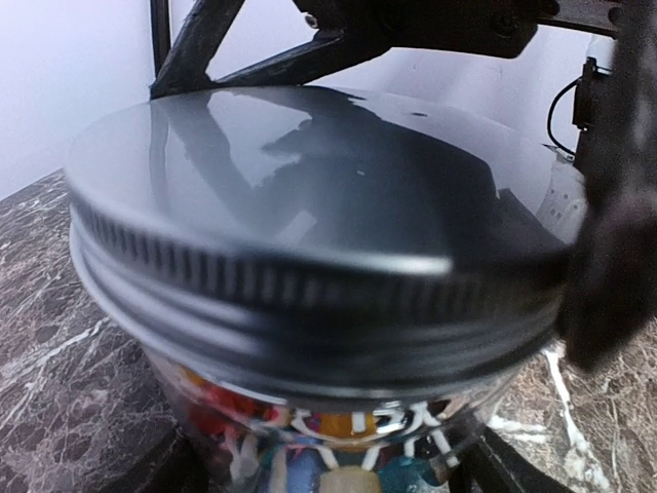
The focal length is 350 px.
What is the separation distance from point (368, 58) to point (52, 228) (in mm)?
319

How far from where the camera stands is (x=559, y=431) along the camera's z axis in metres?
0.11

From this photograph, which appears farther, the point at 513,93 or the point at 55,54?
the point at 513,93

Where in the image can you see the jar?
(236,411)

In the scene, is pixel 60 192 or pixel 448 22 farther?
pixel 60 192

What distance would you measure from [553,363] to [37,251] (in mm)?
373

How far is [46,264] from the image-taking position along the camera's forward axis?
218 millimetres

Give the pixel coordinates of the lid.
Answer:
[308,195]

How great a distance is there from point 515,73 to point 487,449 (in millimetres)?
615

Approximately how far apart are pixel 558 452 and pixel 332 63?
0.17 m

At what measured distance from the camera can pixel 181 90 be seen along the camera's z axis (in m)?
0.07

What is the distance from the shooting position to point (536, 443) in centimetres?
10.8

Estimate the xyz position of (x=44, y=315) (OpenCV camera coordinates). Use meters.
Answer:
(-0.171, 0.042, 0.171)

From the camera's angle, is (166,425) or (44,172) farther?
(44,172)

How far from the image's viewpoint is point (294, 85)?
0.318 feet

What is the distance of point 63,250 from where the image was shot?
236 mm

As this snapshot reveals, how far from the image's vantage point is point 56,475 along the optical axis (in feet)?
0.30

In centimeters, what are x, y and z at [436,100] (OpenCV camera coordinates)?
(20.3, -25.6, 55.2)

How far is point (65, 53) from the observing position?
41.3 centimetres
